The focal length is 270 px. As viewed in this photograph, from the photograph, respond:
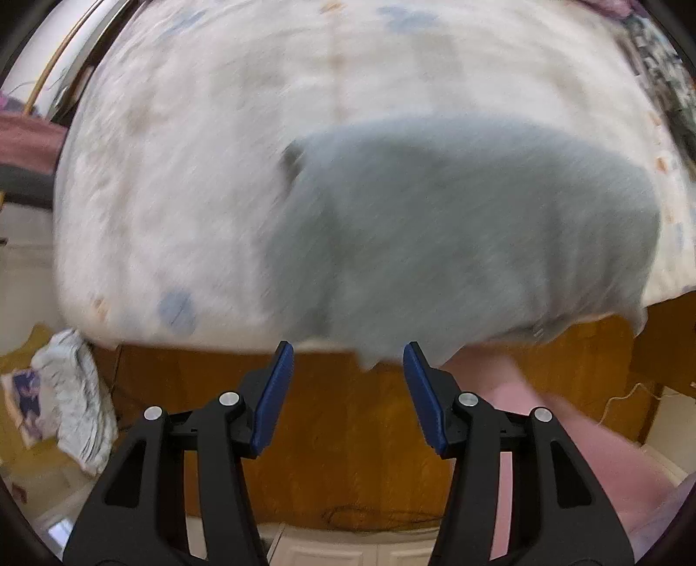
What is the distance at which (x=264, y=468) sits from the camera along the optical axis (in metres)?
0.930

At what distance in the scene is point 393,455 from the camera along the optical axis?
86.8cm

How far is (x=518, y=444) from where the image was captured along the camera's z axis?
2.51 inches

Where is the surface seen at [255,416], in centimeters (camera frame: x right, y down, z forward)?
(-2.9, 4.1, 7.3)

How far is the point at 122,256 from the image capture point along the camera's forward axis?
0.266m

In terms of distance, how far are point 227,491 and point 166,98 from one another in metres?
0.439

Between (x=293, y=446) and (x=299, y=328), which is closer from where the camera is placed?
(x=299, y=328)

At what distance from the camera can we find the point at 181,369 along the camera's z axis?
1020 millimetres

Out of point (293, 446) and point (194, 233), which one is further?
point (293, 446)

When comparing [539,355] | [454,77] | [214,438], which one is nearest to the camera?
[214,438]

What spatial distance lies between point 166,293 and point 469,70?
446 millimetres

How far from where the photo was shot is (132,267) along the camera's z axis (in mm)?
268

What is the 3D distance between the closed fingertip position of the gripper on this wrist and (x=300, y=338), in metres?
0.147

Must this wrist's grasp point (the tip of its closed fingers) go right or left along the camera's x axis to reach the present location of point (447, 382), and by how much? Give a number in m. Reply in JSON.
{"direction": "right", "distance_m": 0.036}

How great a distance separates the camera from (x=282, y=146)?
0.256 meters

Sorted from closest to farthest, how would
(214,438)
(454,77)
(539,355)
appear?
(214,438) → (454,77) → (539,355)

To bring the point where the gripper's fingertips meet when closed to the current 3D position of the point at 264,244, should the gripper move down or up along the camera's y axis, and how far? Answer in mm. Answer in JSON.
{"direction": "up", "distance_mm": 77}

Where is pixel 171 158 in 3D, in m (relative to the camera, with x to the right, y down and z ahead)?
(-0.222, -0.158, 0.254)

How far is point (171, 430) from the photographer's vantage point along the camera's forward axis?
6.3 cm

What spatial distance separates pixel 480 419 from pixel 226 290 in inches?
10.49

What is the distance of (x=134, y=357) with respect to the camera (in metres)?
1.066

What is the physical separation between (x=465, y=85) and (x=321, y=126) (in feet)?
0.563

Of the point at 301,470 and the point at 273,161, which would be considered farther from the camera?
the point at 301,470

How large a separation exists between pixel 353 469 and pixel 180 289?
0.976m

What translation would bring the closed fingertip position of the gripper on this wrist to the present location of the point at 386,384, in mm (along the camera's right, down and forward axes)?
(129, 305, 735)

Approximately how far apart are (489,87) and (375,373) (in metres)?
0.842

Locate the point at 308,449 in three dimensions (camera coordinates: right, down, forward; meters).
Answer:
(-0.160, 0.641, 0.900)
